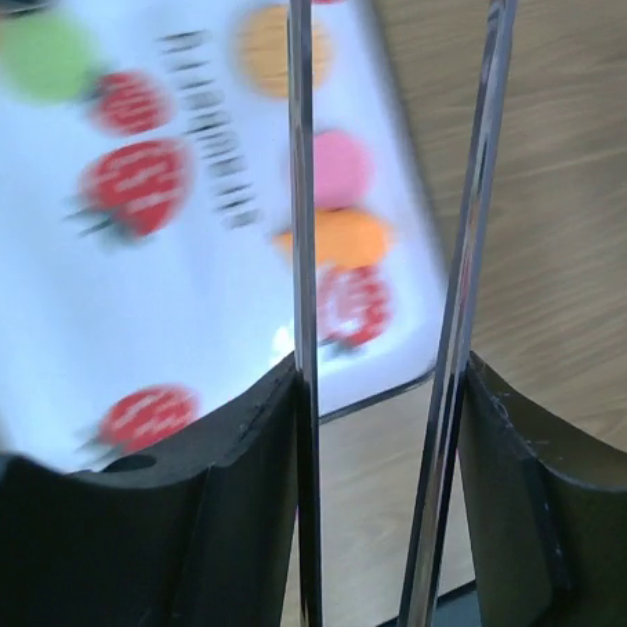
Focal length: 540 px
[request] Planning a pinch grasp on the pink cookie @ (x=344, y=167): how wide is it?
[reply] 1.3 in
[request] Distance of the round orange cookie @ (x=261, y=50) from the lens?
[reply] 11.6 in
[request] please estimate depth for the pink cookie @ (x=344, y=167)
[reply] 12.2 in
[request] distance the round orange cookie @ (x=261, y=50) and the pink cookie @ (x=344, y=167)
[reply] 3.0 in
